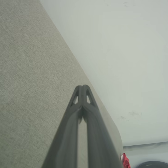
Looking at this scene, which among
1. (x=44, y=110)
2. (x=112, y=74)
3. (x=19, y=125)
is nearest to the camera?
(x=19, y=125)

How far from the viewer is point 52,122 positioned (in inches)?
8.60

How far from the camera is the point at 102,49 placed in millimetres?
599

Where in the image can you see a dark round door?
[156, 163]

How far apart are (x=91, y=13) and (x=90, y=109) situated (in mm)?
545

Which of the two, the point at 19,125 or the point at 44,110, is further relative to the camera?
the point at 44,110

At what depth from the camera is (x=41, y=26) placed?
0.293m

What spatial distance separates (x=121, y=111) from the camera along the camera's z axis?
87.5 centimetres

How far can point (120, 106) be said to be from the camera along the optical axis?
84.5 centimetres

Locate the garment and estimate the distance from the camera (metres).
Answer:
(125, 161), 0.521 metres

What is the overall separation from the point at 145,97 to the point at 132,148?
679 mm

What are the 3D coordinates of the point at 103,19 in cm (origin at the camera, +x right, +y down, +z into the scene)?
(8.8, -29.7, 51.5)

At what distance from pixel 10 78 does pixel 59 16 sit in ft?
1.554

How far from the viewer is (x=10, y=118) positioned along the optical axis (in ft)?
0.513

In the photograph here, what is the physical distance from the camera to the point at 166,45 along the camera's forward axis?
548 millimetres

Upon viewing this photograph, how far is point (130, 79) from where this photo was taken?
2.279 ft

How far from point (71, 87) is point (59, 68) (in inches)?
2.43

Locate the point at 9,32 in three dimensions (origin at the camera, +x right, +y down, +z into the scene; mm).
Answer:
(-127, -88, 195)

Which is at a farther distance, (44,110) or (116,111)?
(116,111)
